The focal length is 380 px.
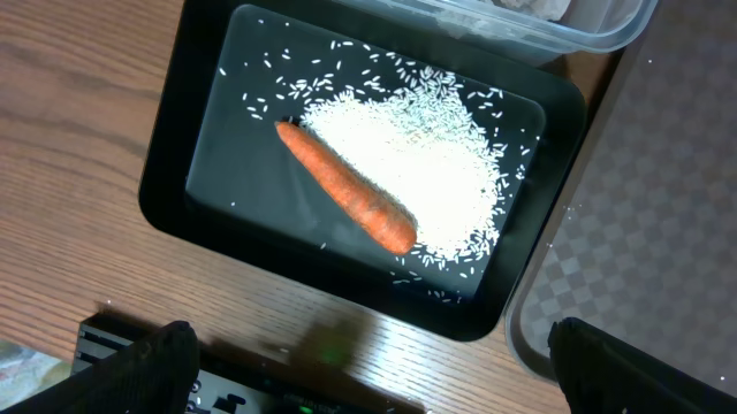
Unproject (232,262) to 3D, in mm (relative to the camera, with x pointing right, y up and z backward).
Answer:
(-115, -45, -309)

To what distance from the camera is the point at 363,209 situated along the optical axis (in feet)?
0.88

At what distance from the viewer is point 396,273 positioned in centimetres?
29.6

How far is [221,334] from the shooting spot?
12.59 inches

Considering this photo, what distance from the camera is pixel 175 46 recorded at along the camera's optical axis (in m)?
0.25

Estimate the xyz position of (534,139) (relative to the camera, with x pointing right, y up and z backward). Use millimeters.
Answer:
(120, 50, -272)

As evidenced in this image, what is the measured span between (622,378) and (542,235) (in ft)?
0.73

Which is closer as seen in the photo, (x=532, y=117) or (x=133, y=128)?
(x=532, y=117)

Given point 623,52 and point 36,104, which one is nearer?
point 623,52

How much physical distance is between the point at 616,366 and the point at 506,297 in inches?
8.29

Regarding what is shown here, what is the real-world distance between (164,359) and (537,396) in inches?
12.07

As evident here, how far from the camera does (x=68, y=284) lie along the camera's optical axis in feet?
1.08

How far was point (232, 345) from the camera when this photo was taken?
32.0cm

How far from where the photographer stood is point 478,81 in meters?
0.27

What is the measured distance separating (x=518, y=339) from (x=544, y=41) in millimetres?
214

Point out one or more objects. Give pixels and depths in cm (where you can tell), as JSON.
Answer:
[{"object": "orange carrot", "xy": [349, 189], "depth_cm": 27.1}, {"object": "green light", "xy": [306, 409]}, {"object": "flat black tray", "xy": [207, 173], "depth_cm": 30.0}]

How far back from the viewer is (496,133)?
27.4cm

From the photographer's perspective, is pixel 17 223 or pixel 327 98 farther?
pixel 17 223
